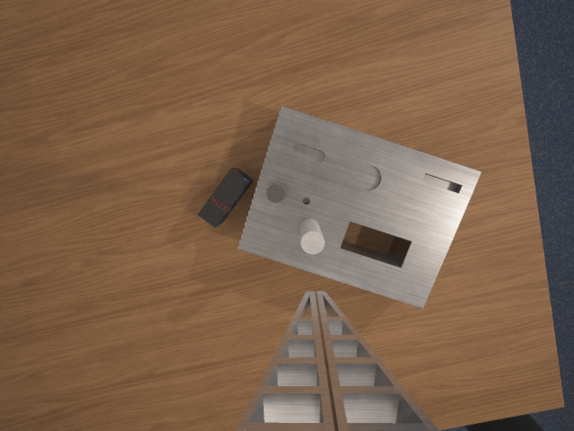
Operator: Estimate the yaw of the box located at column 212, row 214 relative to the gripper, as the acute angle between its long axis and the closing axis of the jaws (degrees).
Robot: 52 deg.
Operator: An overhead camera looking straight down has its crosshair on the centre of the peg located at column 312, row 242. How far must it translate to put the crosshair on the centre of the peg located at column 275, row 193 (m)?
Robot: 0.04 m.
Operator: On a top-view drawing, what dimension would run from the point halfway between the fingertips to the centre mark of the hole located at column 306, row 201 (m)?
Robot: 0.03 m.
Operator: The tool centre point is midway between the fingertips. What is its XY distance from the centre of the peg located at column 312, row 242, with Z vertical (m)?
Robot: 0.01 m.
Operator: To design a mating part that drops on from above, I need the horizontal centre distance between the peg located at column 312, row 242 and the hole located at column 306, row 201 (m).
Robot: 0.02 m.
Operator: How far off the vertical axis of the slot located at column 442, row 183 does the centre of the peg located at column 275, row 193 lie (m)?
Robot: 0.13 m.
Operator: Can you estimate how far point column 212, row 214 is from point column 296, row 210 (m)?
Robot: 0.07 m.
